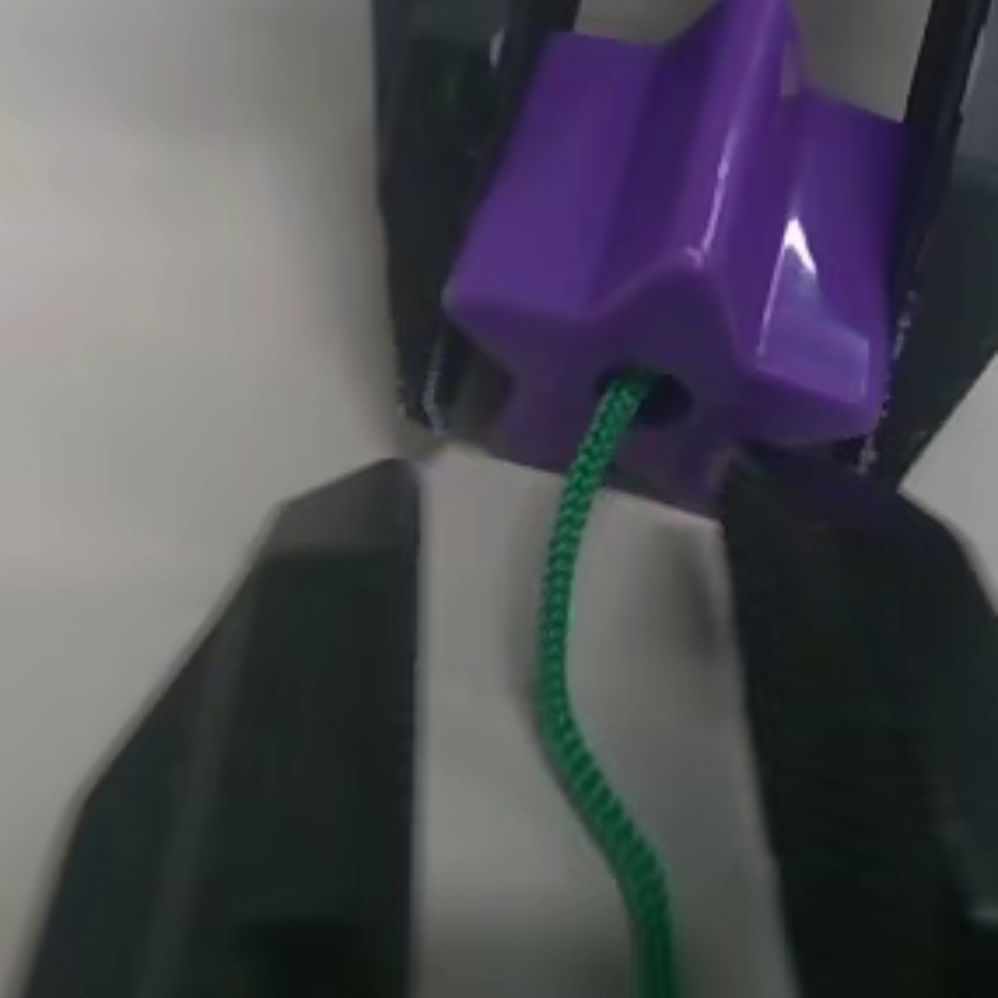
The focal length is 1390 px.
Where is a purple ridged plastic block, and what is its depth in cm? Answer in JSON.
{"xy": [684, 215], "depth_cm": 9.4}
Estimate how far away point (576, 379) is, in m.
0.102
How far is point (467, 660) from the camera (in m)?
0.103
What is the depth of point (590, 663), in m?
0.104
